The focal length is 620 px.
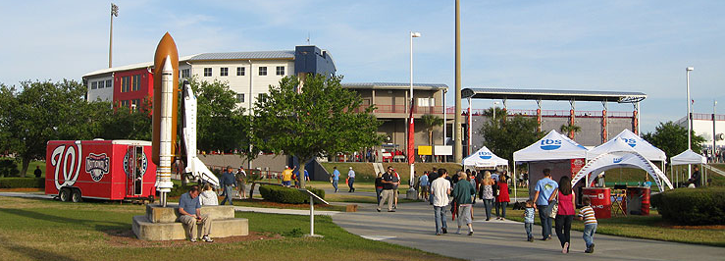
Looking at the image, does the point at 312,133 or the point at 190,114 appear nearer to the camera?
the point at 190,114

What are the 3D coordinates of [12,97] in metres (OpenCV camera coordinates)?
(-21.91, -2.06, 38.58)

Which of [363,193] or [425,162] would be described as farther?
[425,162]

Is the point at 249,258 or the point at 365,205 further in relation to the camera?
the point at 365,205

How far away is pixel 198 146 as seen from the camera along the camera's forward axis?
4592 centimetres

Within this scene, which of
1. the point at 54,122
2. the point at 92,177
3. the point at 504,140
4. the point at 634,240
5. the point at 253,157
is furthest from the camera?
the point at 504,140

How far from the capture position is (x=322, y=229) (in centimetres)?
1524

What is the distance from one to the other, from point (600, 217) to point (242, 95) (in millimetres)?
45131

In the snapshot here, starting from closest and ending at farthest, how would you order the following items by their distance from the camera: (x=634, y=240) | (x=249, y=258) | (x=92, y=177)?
(x=249, y=258) → (x=634, y=240) → (x=92, y=177)

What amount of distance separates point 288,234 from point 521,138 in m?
37.4

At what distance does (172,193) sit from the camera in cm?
2699

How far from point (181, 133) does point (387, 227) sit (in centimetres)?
623

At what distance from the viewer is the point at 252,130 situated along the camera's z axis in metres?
28.9

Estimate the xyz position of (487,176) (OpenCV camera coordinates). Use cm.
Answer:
(356, 131, 1764)

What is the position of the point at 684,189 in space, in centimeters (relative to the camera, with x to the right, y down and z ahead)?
(864, 159, 1654)

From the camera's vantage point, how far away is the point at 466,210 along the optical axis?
14514 millimetres

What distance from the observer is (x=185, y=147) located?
55.7 ft

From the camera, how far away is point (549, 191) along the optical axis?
518 inches

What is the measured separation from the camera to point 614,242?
13082 millimetres

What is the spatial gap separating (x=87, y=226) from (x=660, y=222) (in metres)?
15.0

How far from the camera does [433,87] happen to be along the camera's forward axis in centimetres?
6543

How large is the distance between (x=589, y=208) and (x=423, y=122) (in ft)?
176

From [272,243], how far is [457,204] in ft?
16.3
